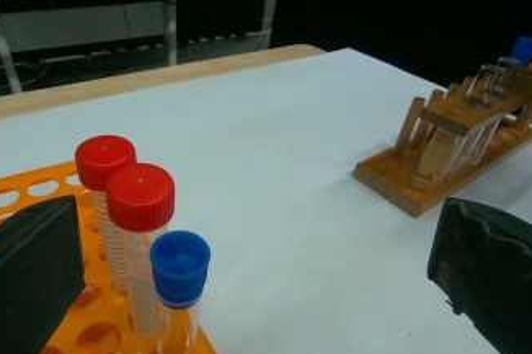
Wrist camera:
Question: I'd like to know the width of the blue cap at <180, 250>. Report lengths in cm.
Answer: 1.4 cm.

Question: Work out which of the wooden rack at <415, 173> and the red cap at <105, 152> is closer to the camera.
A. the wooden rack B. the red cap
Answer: B

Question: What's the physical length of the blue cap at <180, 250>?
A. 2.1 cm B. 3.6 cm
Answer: A

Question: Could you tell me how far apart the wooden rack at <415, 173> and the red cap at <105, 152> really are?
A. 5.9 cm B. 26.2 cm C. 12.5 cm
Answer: B

